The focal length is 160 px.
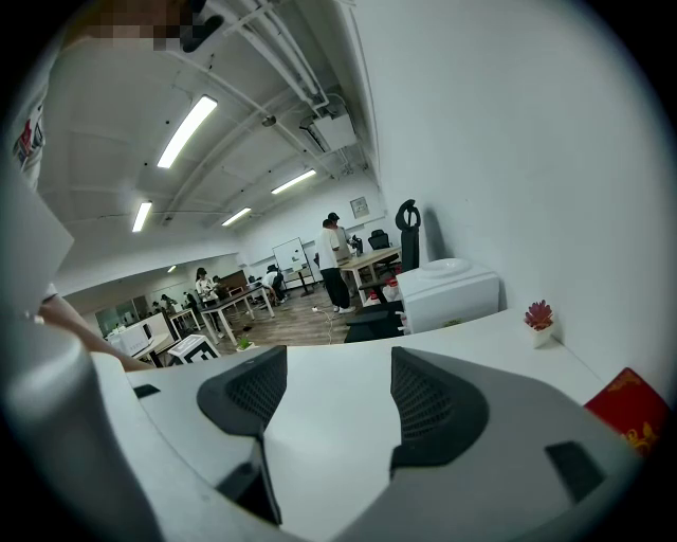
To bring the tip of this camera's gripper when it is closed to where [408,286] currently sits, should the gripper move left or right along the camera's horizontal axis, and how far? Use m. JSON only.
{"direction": "right", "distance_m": 0.246}

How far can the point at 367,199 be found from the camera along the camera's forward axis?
4645mm

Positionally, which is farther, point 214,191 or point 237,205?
point 237,205

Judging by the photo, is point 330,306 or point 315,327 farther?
point 330,306

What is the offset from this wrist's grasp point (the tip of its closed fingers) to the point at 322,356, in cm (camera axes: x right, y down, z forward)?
(-3.0, 19.5, 31.2)

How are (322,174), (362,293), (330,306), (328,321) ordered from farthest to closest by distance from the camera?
(322,174) > (330,306) > (328,321) > (362,293)

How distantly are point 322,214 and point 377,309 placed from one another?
4418 millimetres

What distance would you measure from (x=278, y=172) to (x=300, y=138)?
53.97 inches

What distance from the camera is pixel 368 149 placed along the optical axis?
3.038m

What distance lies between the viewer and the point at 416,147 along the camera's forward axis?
26.69 inches

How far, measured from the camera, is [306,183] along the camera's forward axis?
15.483 ft

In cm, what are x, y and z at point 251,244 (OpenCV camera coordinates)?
(-339.4, -99.4, 600.7)

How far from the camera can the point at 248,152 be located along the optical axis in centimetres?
273.7

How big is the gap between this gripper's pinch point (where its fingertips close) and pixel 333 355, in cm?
35.5

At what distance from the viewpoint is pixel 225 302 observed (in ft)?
8.658

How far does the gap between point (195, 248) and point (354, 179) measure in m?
5.680

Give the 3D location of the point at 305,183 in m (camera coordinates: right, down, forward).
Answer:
(-0.952, -2.712, 4.709)

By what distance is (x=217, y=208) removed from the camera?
4.310 metres

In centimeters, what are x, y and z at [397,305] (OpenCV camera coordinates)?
(50.8, 30.2, 123.8)

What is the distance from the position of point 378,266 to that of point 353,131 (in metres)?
3.445

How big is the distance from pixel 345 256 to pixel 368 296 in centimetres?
90.4

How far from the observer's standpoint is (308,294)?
456.7 cm

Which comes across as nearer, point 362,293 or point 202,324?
point 362,293

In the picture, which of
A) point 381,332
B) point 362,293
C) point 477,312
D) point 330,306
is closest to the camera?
point 477,312

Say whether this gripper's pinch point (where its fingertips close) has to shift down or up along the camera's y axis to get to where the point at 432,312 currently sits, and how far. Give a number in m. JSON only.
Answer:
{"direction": "down", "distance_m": 0.072}

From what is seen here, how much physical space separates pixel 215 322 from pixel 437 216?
4.263m

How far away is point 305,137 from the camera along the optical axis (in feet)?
9.137
